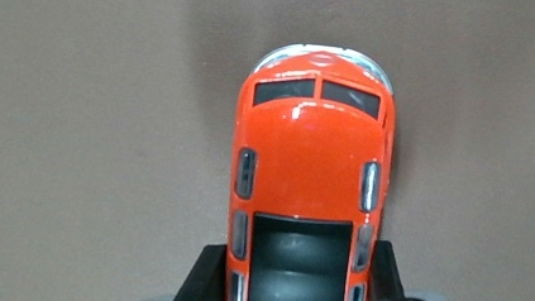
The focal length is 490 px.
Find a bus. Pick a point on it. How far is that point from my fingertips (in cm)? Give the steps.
Where the fingertips would meet: pixel (298, 269), depth ≈ 16.4 cm
Bus: pixel (315, 115), depth ≈ 13.2 cm
Forward = object depth - fingertip depth = 13.2 - 16.4 = -3.2 cm
Right of the fingertips ≈ 0.7 cm
Down from the fingertips ≈ -5.4 cm
Straight-line distance = √(forward² + right² + down²) = √((-3.2)² + 0.7² + (-5.4)²) = 6.3 cm
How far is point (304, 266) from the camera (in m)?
0.136
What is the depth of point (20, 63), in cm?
18.2
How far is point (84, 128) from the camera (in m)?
0.185
